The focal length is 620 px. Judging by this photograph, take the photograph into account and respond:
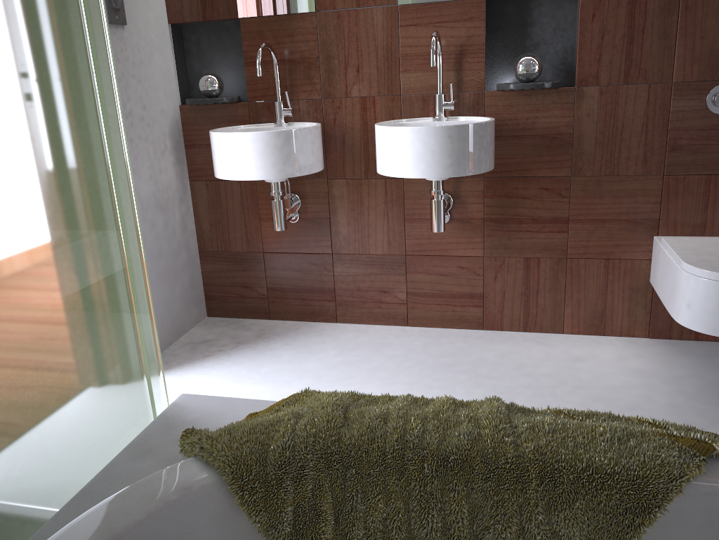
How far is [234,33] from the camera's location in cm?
258

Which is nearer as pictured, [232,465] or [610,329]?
[232,465]

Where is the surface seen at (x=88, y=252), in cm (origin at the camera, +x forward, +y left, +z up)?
(98, 42, 3)

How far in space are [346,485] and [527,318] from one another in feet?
5.73

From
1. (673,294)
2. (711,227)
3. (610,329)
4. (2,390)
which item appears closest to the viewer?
(2,390)

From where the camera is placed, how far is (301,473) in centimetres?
91

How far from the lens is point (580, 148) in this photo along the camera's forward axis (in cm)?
228

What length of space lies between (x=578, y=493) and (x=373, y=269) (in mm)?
1812

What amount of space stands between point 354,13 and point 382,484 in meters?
1.90

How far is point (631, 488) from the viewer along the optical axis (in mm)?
838

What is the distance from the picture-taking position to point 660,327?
2394mm

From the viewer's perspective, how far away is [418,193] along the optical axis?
97.4 inches

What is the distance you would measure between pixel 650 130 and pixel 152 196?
1.87m

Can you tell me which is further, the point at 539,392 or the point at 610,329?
the point at 610,329

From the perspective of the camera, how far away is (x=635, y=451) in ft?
2.84

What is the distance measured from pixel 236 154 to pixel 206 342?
2.82 feet

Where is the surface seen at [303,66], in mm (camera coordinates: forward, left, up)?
(2434, 218, 795)

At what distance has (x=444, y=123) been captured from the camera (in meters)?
2.29

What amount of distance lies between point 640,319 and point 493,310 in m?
0.56

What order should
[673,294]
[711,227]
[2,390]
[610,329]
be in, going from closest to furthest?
[2,390]
[673,294]
[711,227]
[610,329]

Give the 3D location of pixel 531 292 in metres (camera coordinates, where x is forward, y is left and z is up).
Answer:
(2.48, -0.68, -0.09)

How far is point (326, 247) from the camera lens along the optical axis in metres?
2.64
